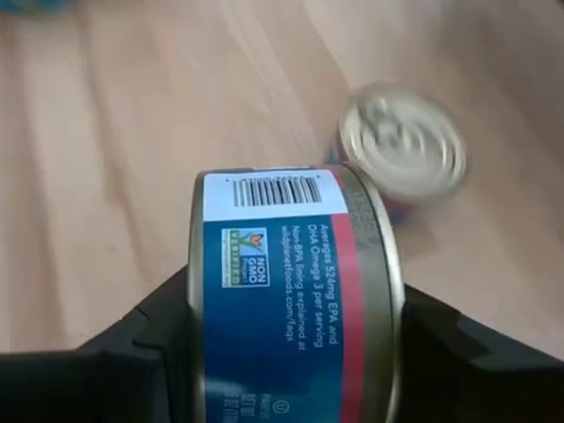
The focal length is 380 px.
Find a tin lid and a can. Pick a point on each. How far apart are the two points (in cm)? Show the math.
Tin lid: pixel (403, 145), depth ≈ 23.7 cm
Can: pixel (296, 299), depth ≈ 7.8 cm
Offset across the image ≈ 10.4 cm
Depth offset = 23.7 - 7.8 = 15.9 cm
Straight-line distance = sqrt(offset across the image^2 + depth offset^2) = sqrt(10.4^2 + 15.9^2) = 19.0 cm
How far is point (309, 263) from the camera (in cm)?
8.1
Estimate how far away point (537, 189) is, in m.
0.29
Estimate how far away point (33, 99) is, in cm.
25.9
